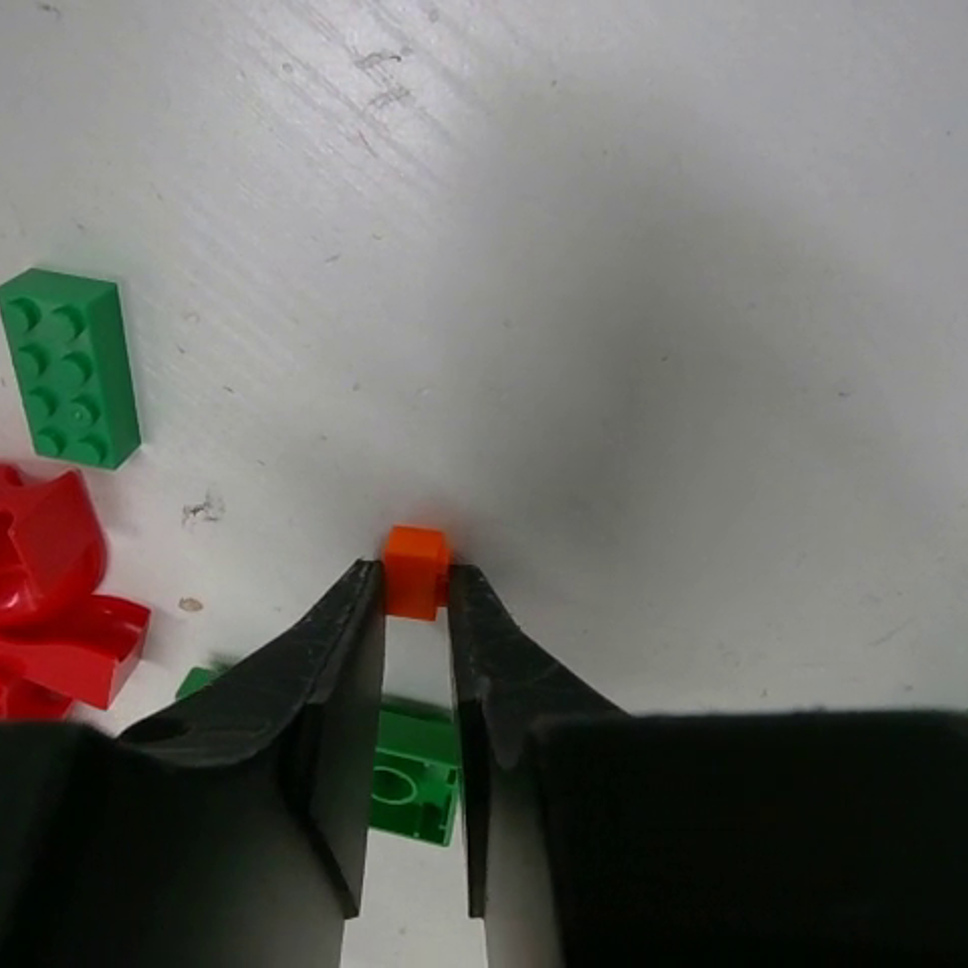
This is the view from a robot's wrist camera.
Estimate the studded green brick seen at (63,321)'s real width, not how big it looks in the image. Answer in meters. 0.018 meters
